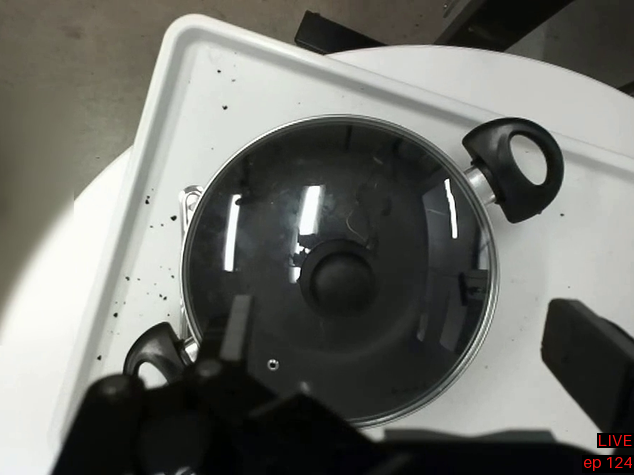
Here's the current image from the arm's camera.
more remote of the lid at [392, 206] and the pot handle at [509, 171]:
the lid
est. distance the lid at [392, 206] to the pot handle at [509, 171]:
0.104 m
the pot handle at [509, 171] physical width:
0.058 m
